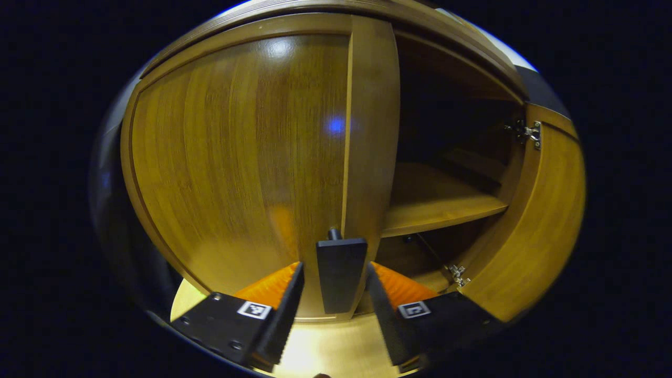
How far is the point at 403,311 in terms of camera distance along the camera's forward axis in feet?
0.171

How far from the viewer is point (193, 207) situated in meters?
0.128

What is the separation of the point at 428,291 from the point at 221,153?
0.180 m

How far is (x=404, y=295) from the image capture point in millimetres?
69

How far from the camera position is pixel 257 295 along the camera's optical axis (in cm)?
7.7

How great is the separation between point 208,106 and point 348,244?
0.156 metres

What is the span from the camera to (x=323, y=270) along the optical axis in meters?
0.100

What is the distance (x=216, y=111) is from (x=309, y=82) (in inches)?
2.99

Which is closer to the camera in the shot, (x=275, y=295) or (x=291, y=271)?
(x=275, y=295)

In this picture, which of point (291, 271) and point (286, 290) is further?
point (291, 271)

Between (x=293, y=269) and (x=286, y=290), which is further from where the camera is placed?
(x=293, y=269)

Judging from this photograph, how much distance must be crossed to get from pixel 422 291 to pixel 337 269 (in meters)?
0.057

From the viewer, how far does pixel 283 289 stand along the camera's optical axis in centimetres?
8.9

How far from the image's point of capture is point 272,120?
102mm

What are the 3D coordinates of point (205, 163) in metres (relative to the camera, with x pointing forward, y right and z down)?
(0.111, -0.111, -0.027)

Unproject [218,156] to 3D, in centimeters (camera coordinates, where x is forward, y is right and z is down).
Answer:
(11.0, -9.4, -3.2)

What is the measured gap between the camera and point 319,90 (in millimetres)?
95

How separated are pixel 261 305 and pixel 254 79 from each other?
16.2 centimetres

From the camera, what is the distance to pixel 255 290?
0.274ft

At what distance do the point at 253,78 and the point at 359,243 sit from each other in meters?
0.146

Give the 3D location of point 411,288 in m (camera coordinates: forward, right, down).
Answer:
(0.075, 0.044, 0.064)
